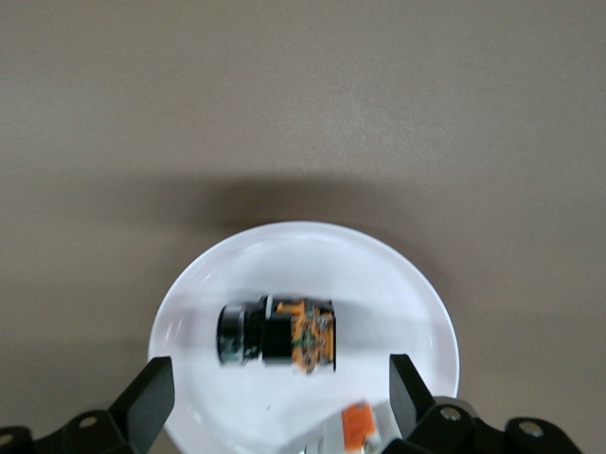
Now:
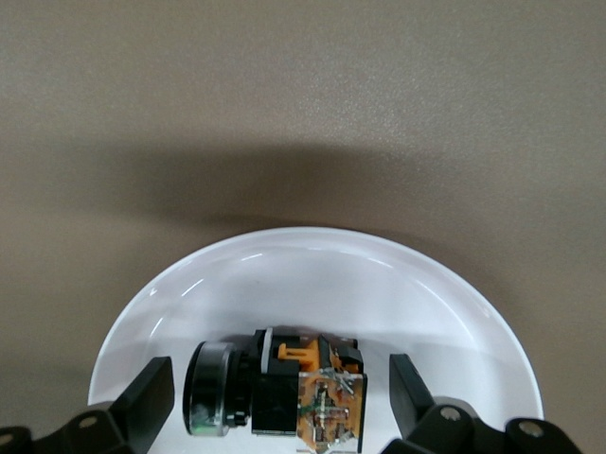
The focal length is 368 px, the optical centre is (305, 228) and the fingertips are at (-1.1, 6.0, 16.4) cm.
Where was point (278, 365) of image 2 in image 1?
[277, 316]
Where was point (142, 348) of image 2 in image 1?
[184, 314]
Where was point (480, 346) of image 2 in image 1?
[418, 308]
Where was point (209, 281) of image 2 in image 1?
[227, 264]
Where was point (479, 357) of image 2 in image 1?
[417, 315]
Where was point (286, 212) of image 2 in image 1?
[278, 214]
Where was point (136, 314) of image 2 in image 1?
[180, 289]
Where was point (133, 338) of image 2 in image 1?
[178, 307]
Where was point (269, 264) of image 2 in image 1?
[267, 250]
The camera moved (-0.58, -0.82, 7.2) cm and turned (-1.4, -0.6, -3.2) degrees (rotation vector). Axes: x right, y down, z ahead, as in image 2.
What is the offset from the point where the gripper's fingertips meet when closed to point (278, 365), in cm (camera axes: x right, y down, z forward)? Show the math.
Match in image 1: (277, 316)
Lens distortion: small
With the camera's turn undone = (277, 316) rotated by (1.4, 0.6, 3.2) degrees = (276, 305)
Parallax in y = 305 − 365 = -60 px
Pixels from centre = 305 − 228 = 77 px
Depth = (focal length × move down − pixels from centre × move ahead) / parallax = (368 × (-0.82) − 77 × 7.2) / (-60) = (-301.76 − 554.4) / (-60) = -856.16 / (-60) = 14.3 cm
Right of the camera = (x − centre x) × depth / focal length = (278 − 305) × 14.3 / 368 = -1.0 cm
Down from the camera = (y − centre y) × depth / focal length = (365 − 228) × 14.3 / 368 = 5.3 cm
Offset = (right, down, depth) − fingertips = (-1.0, 5.3, 14.3) − (-1.1, 6.0, 16.4) = (0.1, -0.7, -2.1) cm
Would closing now pinch that exact spot? yes
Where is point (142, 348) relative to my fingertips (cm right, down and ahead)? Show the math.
Match in image 1: (184, 314)
Lens distortion: small
With the camera's turn undone = (184, 314) rotated by (1.4, 0.6, 3.2) degrees = (185, 298)
Parallax in y = 298 − 348 = -50 px
Pixels from centre = 298 − 228 = 70 px
Depth = (focal length × move down − pixels from centre × move ahead) / parallax = (368 × (-0.82) − 70 × 7.2) / (-50) = (-301.76 − 504) / (-50) = -805.76 / (-50) = 16.1 cm
Right of the camera = (x − centre x) × depth / focal length = (142 − 305) × 16.1 / 368 = -7.1 cm
Down from the camera = (y − centre y) × depth / focal length = (348 − 228) × 16.1 / 368 = 5.3 cm
Offset = (right, down, depth) − fingertips = (-7.1, 5.3, 16.1) − (-1.1, 6.0, 16.4) = (-6.0, -0.7, -0.3) cm
Would closing now pinch that exact spot? no
